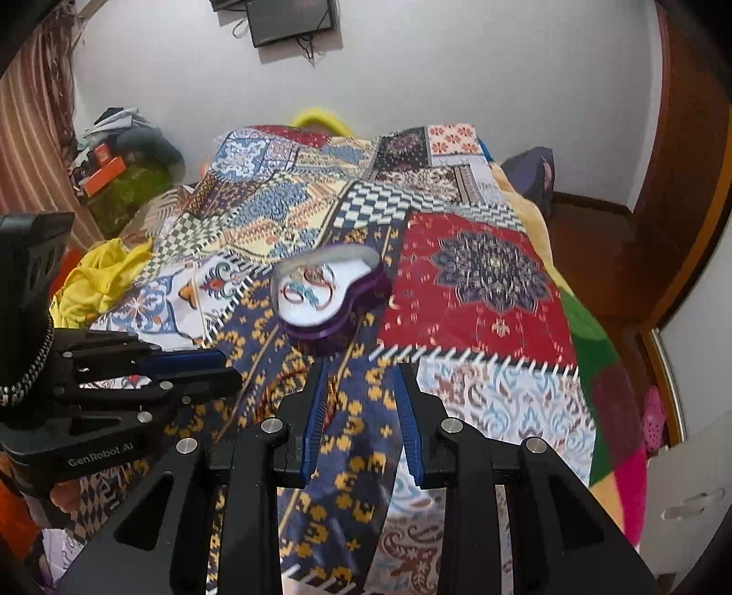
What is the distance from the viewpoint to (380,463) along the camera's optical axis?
0.459 ft

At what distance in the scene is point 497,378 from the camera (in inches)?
6.23

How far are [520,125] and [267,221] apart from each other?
1.427 metres

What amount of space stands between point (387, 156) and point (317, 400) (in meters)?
0.679

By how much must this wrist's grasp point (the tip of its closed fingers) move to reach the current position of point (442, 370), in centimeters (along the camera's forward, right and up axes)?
(4.1, 5.3, -0.6)

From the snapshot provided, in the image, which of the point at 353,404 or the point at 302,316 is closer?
the point at 353,404

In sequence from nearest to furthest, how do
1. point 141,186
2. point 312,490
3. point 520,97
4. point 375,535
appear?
point 375,535 → point 312,490 → point 520,97 → point 141,186

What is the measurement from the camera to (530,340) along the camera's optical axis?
0.578 ft

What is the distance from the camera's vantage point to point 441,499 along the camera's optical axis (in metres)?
0.116

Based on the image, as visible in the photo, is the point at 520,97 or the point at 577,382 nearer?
the point at 577,382

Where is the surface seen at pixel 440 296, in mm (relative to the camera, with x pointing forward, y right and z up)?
(220, 67, 5)

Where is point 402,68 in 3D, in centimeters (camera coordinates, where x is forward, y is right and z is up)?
(95.2, 20.8, 107.4)

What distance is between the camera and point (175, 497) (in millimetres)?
43

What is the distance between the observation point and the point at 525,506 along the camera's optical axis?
0.045 metres

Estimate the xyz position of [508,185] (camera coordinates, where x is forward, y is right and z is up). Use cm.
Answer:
(50.9, 32.7, 25.3)

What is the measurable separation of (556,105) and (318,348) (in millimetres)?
1630

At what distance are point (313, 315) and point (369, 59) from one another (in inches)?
52.58

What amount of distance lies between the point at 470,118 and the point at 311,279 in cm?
136.3

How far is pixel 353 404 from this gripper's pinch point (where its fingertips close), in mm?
50

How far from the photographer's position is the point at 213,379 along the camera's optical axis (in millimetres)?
137

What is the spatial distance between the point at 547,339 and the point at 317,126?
1412 mm

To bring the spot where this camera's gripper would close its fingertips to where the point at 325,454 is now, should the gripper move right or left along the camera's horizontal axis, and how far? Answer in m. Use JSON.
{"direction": "left", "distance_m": 0.020}

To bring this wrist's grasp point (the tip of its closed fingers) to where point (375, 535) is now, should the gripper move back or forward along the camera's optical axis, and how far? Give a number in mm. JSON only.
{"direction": "back", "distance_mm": 20}

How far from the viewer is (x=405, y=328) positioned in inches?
8.05

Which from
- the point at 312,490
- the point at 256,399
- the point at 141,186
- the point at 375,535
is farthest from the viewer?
the point at 141,186

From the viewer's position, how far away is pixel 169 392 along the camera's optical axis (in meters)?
0.110

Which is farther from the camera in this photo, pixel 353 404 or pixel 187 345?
pixel 187 345
